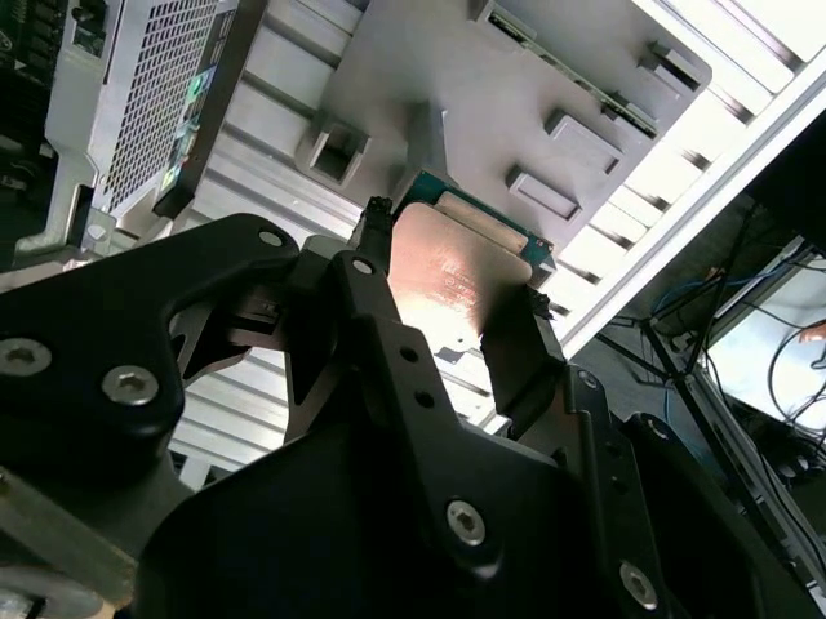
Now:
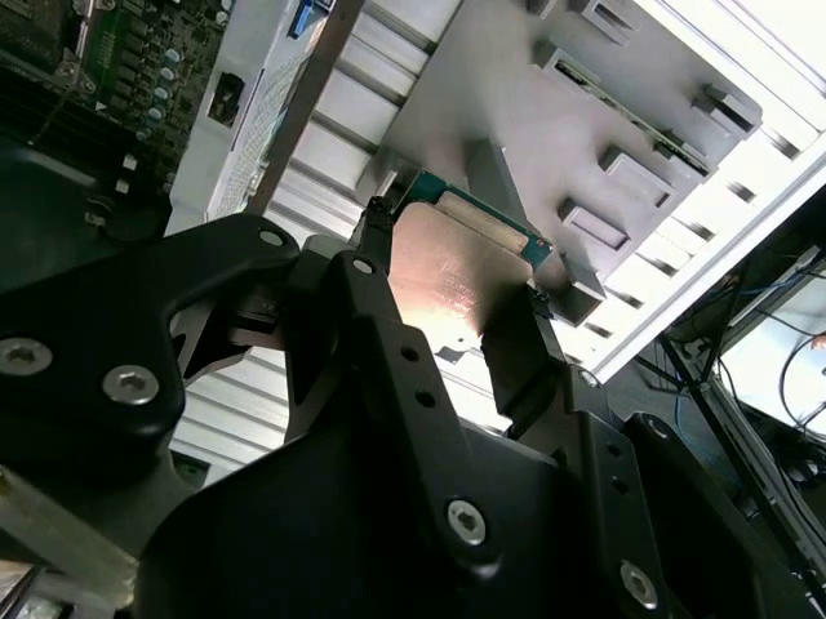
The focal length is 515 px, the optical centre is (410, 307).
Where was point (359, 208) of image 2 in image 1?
[300, 177]
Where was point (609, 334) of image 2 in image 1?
[568, 312]
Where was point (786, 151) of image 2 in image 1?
[740, 115]
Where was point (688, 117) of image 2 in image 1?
[634, 77]
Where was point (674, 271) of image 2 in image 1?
[631, 244]
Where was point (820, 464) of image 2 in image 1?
[810, 460]
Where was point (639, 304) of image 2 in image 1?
[597, 280]
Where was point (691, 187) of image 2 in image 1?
[642, 153]
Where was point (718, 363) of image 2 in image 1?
[705, 356]
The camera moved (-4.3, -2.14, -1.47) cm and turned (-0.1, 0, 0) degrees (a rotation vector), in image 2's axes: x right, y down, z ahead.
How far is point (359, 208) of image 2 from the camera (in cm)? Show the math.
Same point in image 1: (300, 177)
Lens distortion: small
Corrected for the turn = (300, 177) rotated by (0.1, 0, 0) degrees = (300, 176)
Parallax in x = 300 - 359 = -59 px
Pixels from centre = 300 - 410 = -110 px
Depth = (focal length * move right - pixels from centre * move ahead) / parallax = (515 * (-4.3) - (-110) * (-1.47)) / (-59) = (-2214.5 - 161.7) / (-59) = -2376.2 / (-59) = 40.3 cm
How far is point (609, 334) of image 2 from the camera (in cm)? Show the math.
Same point in image 1: (568, 312)
Lens distortion: small
Corrected for the turn = (568, 312) rotated by (0.1, 0, 0) degrees = (568, 311)
Parallax in x = 568 - 609 = -41 px
Pixels from centre = 568 - 410 = 158 px
Depth = (focal length * move right - pixels from centre * move ahead) / parallax = (515 * (-4.3) - 158 * (-1.47)) / (-41) = (-2214.5 - (-232.26)) / (-41) = -1982.24 / (-41) = 48.3 cm
